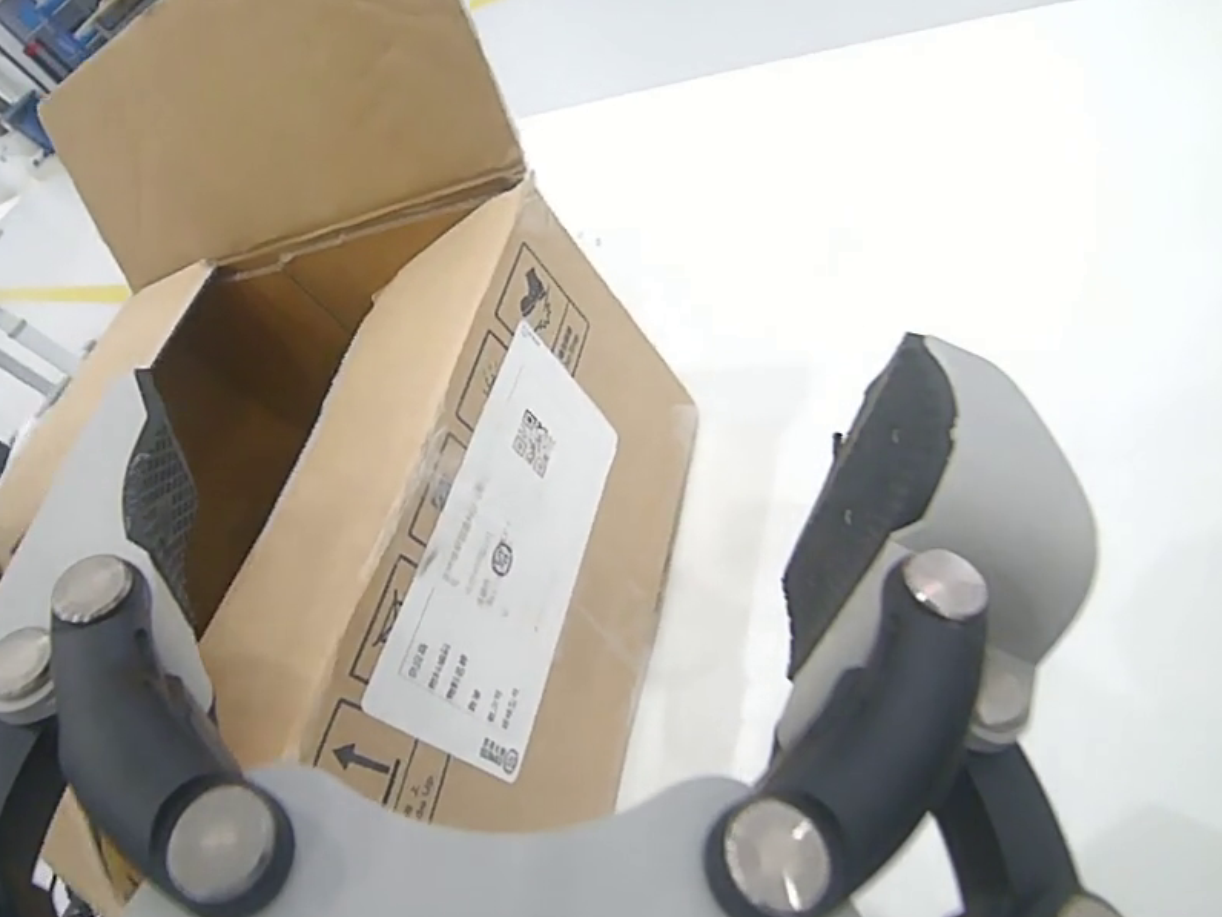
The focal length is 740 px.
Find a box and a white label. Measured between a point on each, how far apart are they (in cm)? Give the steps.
Box: at (293, 157), depth: about 30.9 cm
White label: at (464, 664), depth: about 21.4 cm
Offset across the image: about 19.0 cm
Depth offset = 30.9 - 21.4 = 9.5 cm
Straight-line distance = sqrt(offset across the image^2 + depth offset^2) = sqrt(19.0^2 + 9.5^2) = 21.2 cm
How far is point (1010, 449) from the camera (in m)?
0.077
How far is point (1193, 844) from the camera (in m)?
0.179
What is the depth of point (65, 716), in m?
0.071
